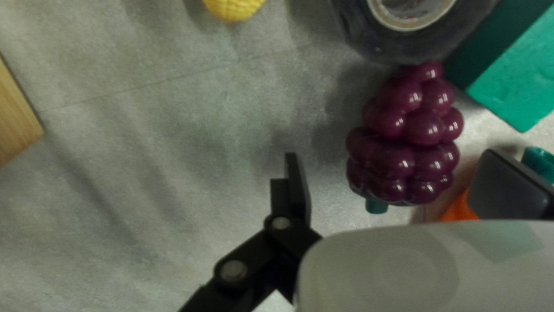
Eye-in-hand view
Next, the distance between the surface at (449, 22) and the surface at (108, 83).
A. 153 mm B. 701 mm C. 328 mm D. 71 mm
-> A
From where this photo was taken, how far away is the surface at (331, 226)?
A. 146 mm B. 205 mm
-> B
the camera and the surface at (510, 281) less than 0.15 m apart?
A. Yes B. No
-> A
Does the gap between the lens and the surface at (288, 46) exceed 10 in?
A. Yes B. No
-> B
